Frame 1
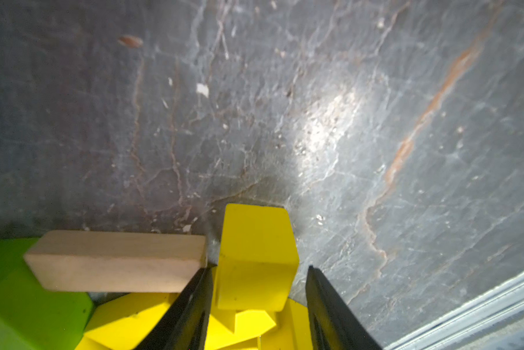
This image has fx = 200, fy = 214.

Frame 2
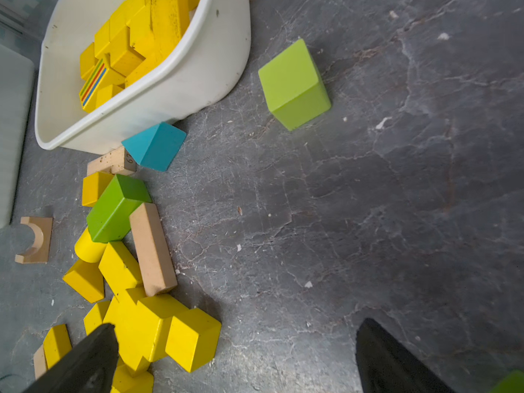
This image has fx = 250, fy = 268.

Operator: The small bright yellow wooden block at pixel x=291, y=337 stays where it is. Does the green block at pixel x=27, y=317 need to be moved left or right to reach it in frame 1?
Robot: right
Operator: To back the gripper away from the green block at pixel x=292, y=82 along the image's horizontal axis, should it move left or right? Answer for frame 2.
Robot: left
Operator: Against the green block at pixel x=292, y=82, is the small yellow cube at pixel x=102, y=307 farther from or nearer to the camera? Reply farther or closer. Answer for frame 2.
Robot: farther
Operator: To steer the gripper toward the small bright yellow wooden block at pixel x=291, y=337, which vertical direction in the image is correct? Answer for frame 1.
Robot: down
